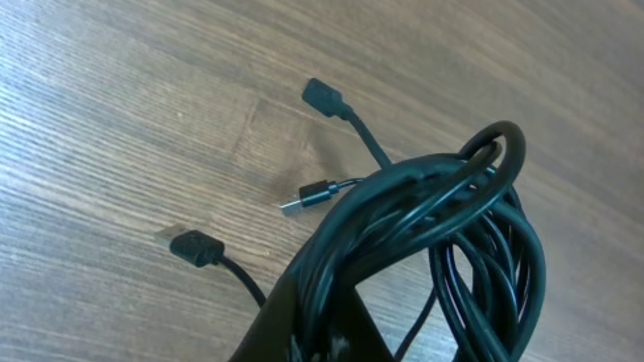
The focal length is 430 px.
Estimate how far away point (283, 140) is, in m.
0.26
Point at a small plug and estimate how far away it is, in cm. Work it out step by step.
Location: (192, 245)
Edge pixels: (161, 230), (220, 260)
Apparent size = √((220 − 161)² + (260 − 230)²) = 66 px
Actual size ≈ 3.5 cm
Depth = focal length × actual size ÷ apparent size = 430 × 3.5 ÷ 66 = 22.8 cm
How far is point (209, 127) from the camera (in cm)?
24.4
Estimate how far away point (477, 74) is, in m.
0.34
